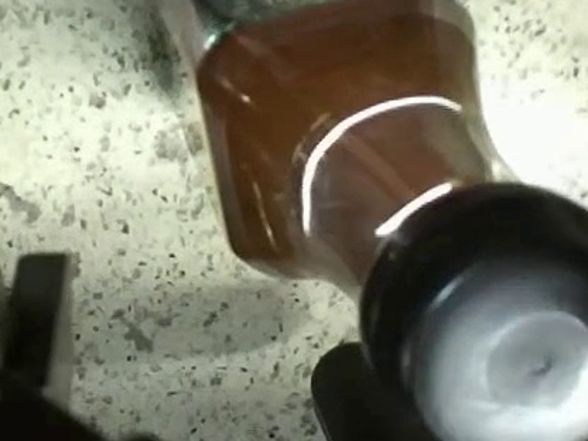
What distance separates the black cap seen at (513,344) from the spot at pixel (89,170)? That's roughly 22.2 cm.
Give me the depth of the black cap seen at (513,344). Maybe 15.8 cm.
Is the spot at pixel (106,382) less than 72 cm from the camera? Yes
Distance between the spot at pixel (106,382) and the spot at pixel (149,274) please About 4.7 cm apart.
